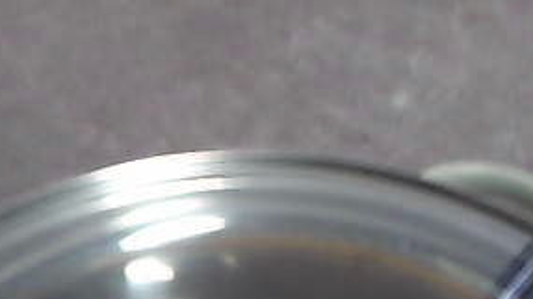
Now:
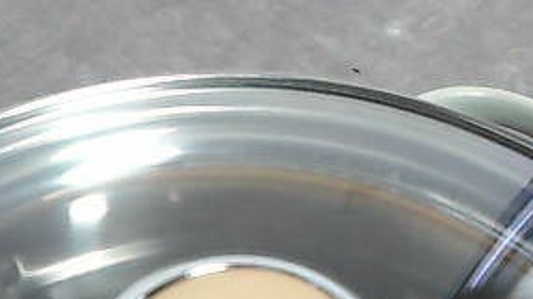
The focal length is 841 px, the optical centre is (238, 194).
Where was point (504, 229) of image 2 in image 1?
[500, 292]
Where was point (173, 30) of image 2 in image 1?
[193, 102]
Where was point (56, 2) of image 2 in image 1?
[84, 76]
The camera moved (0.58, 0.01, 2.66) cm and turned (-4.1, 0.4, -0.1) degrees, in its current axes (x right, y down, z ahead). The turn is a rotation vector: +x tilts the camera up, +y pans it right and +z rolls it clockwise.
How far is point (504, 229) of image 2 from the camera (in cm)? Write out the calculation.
Same point in image 1: (500, 292)
Lens distortion: small
Without the rotation = (500, 292) rotated by (4.1, -0.4, 0.1) degrees = (492, 232)
Shift in x = 492 - 504 = -12 px
Pixels from centre = 492 - 238 = 254 px
Depth = (focal length * move right - pixels from centre * move ahead) / shift = (841 * 0.58 - 254 * 2.66) / (-12) = (487.78 - 675.64) / (-12) = -187.86 / (-12) = 15.7 cm
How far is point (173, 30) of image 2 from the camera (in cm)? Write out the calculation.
Same point in image 1: (193, 102)
Lens distortion: small
Without the rotation = (193, 102) rotated by (4.1, -0.4, 0.1) degrees = (187, 40)
Shift in x = 187 - 173 = 14 px
Pixels from centre = 187 - 238 = -51 px
Depth = (focal length * move right - pixels from centre * move ahead) / shift = (841 * 0.58 - (-51) * 2.66) / 14 = (487.78 - (-135.66)) / 14 = 623.44 / 14 = 44.5 cm
